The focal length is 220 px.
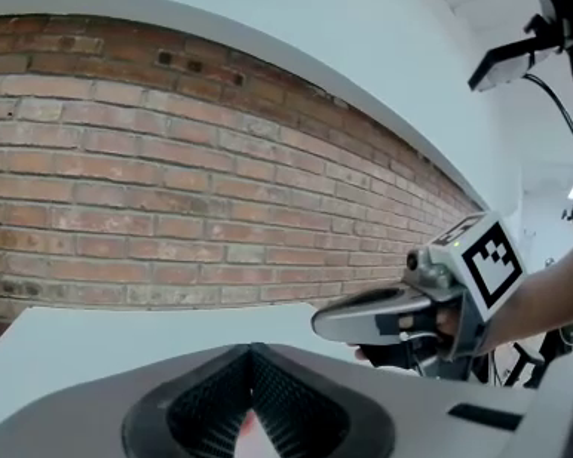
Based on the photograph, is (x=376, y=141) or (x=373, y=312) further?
(x=376, y=141)

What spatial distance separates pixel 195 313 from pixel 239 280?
15.1cm

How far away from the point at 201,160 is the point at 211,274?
0.293m

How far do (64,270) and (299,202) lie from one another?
0.648 meters

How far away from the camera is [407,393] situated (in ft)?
0.205

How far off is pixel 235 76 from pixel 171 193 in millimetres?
355

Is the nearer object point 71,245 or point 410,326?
point 410,326

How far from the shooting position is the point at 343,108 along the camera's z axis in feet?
2.464

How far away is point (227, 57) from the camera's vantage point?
50.4 cm

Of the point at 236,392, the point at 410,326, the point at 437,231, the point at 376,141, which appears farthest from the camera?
the point at 437,231

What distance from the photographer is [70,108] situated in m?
0.321

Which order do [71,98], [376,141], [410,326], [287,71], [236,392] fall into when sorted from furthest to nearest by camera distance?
[376,141], [287,71], [71,98], [410,326], [236,392]

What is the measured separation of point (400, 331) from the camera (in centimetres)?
16.6

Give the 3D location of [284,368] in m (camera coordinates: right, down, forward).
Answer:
(0.000, 0.056, 0.081)

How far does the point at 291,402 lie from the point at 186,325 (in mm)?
481

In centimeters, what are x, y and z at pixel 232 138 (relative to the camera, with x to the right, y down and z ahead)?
(-13.4, -23.5, 54.5)

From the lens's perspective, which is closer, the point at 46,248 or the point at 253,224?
the point at 46,248

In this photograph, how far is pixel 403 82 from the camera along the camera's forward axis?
73.0 centimetres

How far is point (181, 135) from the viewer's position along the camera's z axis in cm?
47.4

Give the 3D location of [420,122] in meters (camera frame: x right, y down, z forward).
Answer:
(0.549, -0.431, 0.820)

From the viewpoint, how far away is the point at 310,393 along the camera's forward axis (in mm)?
67

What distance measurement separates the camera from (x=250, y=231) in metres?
0.604

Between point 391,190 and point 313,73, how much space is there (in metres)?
0.616
